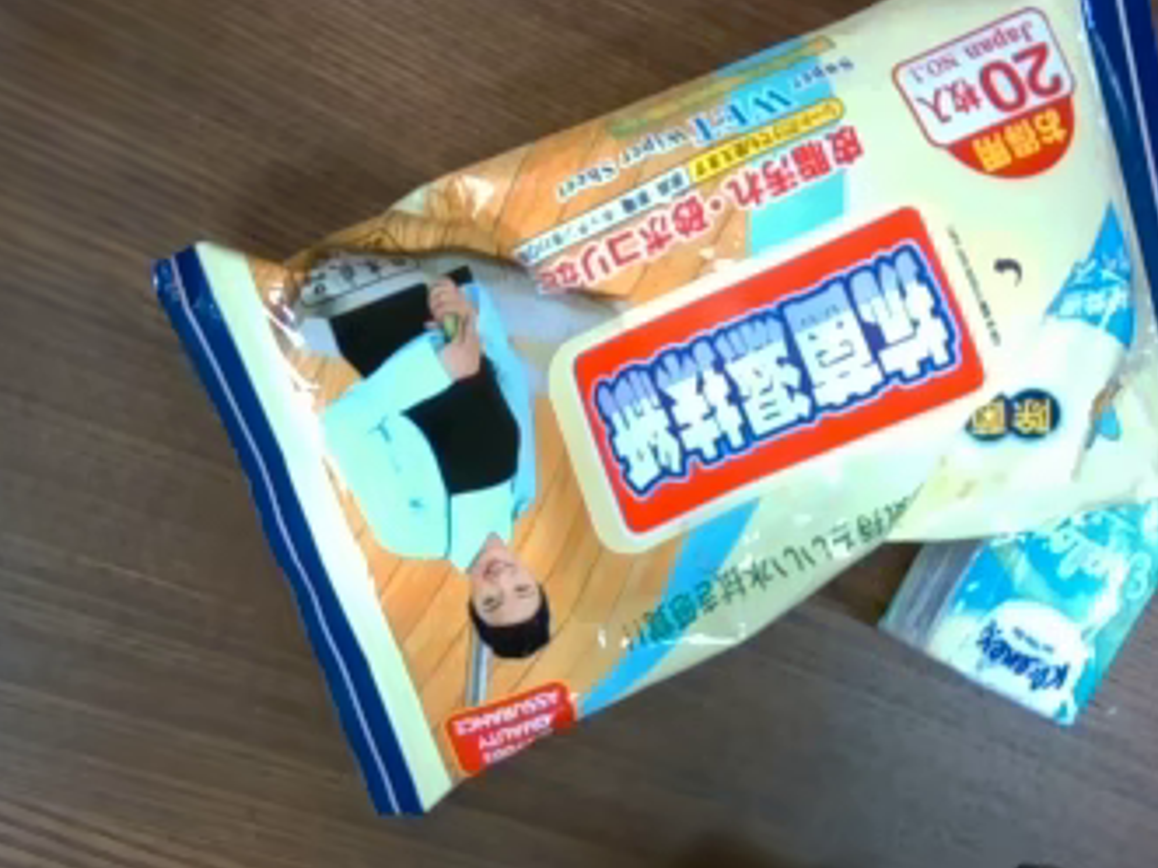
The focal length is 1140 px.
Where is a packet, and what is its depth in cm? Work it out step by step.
Pixel: (785, 327)
Endpoints: (645, 102), (829, 579)
Size in the image = sqrt((829 - 645)**2 + (579 - 102)**2) = 511 px
Physical size ~ 11.2 cm
Depth = focal length * physical size / size in the image = 1140 * 11.2 / 511 = 25.0 cm
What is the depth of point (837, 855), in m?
0.320
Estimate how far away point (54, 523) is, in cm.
26.5
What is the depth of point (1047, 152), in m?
0.237
